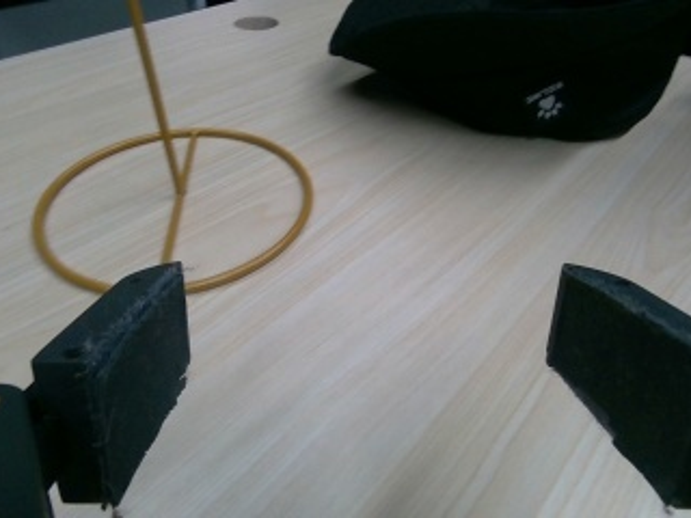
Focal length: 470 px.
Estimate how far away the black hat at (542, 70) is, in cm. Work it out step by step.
Physical span ≈ 21.1 cm
Edges: (376, 70), (672, 70)
Span in the image = 672 − 376 = 296 px
Distance from the camera = focal length × physical span ÷ span in the image = 470 × 21.1 ÷ 296 = 33.5 cm
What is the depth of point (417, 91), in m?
0.364
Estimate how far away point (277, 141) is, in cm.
34.3
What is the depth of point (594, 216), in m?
0.287
